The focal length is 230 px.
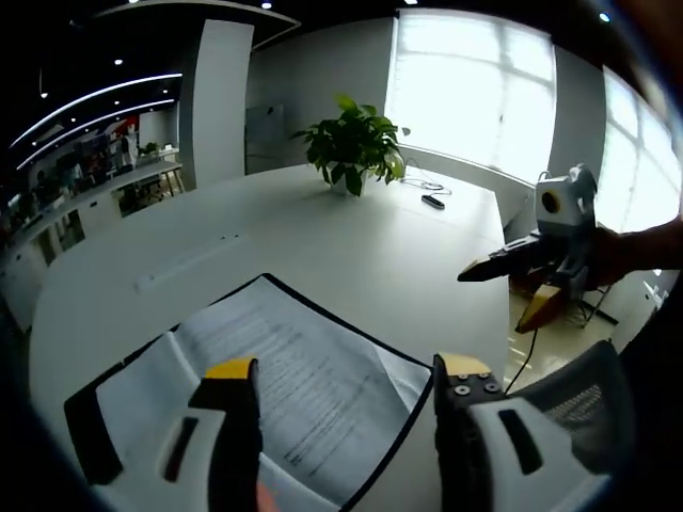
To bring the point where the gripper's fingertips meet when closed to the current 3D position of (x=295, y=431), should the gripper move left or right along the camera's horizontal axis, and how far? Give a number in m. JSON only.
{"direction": "left", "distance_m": 0.051}

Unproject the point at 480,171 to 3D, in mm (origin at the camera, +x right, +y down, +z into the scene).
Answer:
(1300, -813, 1775)

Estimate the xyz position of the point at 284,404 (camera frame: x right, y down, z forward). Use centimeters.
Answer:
(-6.2, 15.1, 18.6)

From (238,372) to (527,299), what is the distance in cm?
225.7

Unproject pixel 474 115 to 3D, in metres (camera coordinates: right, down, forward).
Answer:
(1.254, -1.363, 1.612)

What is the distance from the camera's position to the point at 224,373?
7.9 centimetres

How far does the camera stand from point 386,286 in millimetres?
382

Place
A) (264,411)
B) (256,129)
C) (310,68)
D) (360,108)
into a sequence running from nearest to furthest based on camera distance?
(264,411), (360,108), (310,68), (256,129)

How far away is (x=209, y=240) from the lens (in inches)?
18.29

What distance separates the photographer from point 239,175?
8.740ft

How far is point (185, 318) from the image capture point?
0.879ft

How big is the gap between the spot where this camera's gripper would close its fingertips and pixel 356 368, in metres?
0.14

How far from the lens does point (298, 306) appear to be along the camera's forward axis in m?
0.32

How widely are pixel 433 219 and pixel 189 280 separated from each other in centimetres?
68.9

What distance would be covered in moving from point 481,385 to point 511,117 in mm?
2443

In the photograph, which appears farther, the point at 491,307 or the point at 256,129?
the point at 256,129

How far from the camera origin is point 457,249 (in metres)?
0.53

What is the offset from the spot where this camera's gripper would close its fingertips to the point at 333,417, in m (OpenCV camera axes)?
(-0.015, 0.101, 0.065)

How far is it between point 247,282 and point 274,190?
551mm

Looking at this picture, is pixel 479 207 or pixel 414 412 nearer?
pixel 414 412

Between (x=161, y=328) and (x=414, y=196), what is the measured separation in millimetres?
934

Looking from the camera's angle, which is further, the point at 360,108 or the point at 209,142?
the point at 209,142

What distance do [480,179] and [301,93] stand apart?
240.4cm

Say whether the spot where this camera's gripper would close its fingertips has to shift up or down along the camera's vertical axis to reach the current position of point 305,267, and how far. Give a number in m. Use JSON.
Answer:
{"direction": "up", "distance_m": 0.038}

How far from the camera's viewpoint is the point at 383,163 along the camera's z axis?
76.7 cm

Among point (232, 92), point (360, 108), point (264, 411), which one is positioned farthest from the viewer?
point (232, 92)

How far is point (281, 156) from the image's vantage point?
2.93 m
